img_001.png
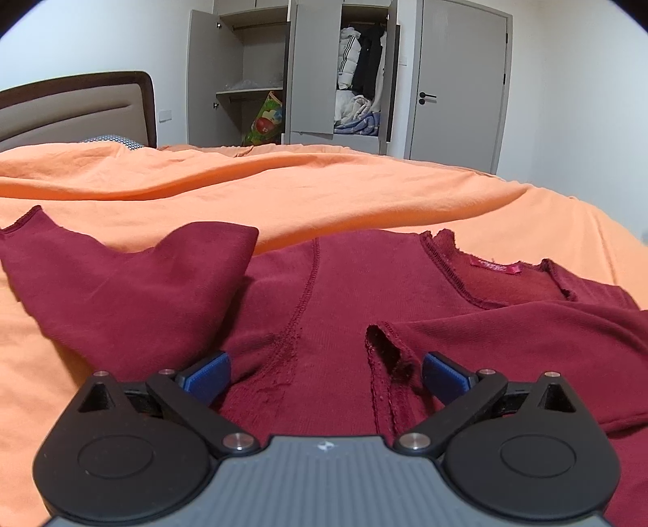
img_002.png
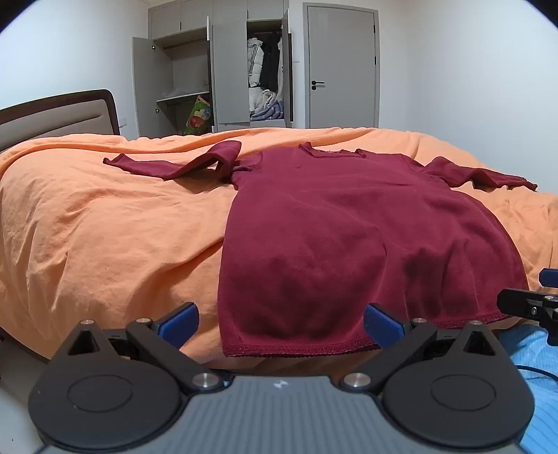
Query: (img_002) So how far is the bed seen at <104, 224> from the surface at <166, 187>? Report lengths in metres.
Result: Approximately 0.18 metres
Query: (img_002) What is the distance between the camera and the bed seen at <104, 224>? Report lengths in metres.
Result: Approximately 0.26 metres
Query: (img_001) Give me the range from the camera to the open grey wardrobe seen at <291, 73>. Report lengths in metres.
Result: Approximately 2.00 metres
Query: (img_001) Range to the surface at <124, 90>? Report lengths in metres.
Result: Approximately 1.21 metres
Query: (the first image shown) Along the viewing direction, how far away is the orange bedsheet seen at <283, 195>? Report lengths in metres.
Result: Approximately 0.37 metres
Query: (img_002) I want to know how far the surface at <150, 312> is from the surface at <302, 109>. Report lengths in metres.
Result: Approximately 2.99 metres
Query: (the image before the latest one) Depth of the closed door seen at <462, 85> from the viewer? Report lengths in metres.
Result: Approximately 2.00 metres
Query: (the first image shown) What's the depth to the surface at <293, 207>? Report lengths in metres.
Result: Approximately 0.32 metres
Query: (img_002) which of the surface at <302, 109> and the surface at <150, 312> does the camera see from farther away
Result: The surface at <302, 109>
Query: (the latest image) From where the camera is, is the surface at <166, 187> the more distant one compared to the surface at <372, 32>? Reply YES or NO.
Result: NO
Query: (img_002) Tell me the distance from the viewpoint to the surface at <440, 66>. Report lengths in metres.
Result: Approximately 1.68 metres
